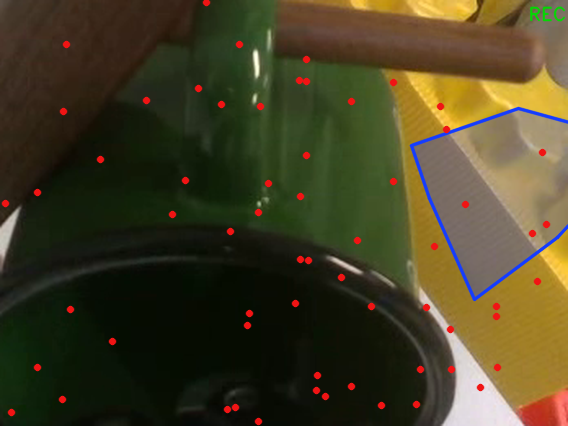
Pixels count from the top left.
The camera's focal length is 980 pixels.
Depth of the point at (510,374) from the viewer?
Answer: approx. 0.896 m
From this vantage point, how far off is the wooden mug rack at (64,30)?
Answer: approx. 0.145 m
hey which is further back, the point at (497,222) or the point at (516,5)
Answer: the point at (516,5)
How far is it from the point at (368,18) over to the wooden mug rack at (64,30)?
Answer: approx. 0.047 m
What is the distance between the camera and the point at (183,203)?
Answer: approx. 0.154 m
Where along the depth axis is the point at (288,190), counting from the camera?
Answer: approx. 0.161 m
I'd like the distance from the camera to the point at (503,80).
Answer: approx. 0.157 m
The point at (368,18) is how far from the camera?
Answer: approx. 0.156 m
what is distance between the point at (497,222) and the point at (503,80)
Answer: approx. 0.694 m
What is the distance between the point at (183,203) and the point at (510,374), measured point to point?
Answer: approx. 0.788 m
